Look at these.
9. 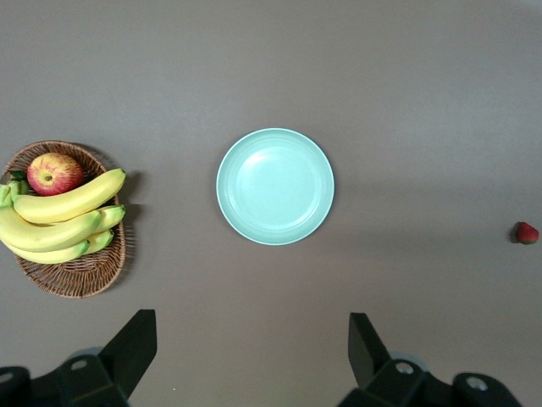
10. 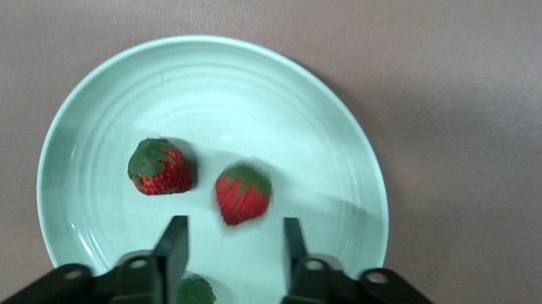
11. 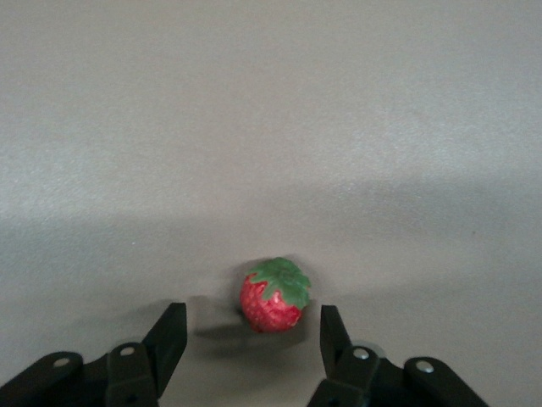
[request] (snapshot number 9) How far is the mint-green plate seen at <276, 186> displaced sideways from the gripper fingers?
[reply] right by 0.6 inches
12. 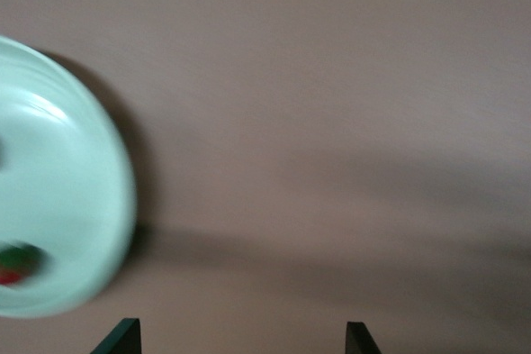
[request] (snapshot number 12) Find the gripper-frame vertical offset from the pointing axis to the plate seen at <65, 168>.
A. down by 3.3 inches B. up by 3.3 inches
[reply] B.
